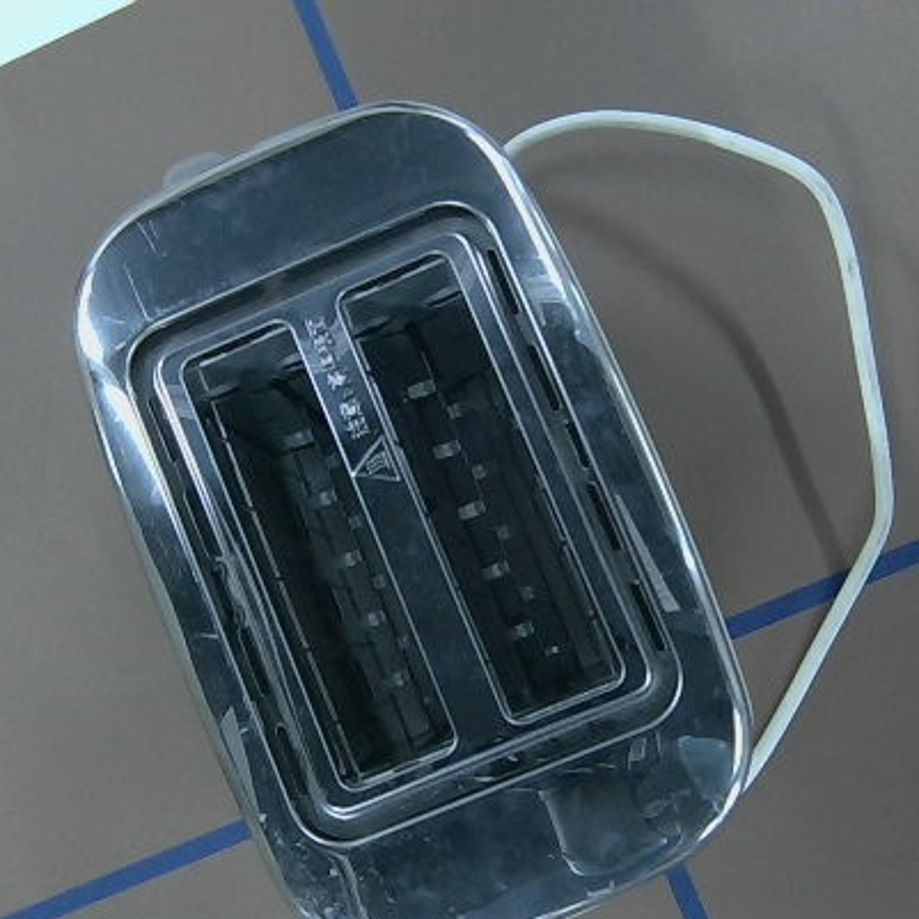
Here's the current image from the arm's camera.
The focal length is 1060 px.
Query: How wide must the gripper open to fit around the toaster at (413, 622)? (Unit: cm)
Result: Approximately 15 cm.
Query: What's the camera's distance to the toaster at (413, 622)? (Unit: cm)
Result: 31 cm.
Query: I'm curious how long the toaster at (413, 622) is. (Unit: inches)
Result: Roughly 10 in.
